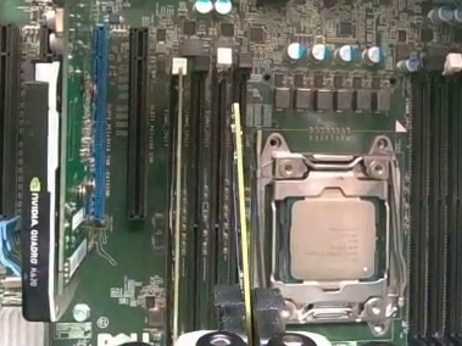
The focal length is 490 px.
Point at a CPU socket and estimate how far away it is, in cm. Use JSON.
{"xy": [330, 251], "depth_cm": 23.7}
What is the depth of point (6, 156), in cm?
22.3
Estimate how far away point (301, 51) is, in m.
0.237
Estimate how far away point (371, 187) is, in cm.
24.0
